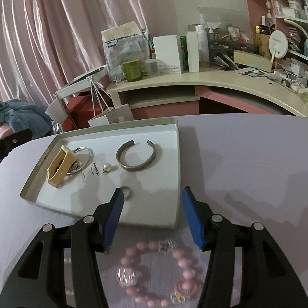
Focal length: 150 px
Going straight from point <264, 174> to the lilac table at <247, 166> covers 1.2 inches.
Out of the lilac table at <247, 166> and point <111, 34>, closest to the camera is the lilac table at <247, 166>.
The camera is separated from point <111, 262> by 5.1 inches.
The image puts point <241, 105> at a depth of 18.2 inches.
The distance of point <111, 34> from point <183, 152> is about 28.5 inches.
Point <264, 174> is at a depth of 6.7 inches.
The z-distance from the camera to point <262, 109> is 16.0 inches.
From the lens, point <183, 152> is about 9.2 inches away.
